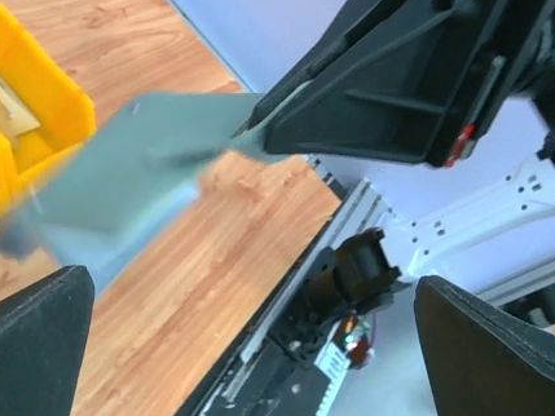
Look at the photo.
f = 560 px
Query: Which is the far one, point (242, 138) or point (225, 166)?
Result: point (225, 166)
Query: how far away is point (553, 358) from the camera in this shot
(Unit: cm) Round it.
Result: 9
Query: Estimate the distance from the camera to point (102, 327). (Unit: cm) Round it.
Result: 54
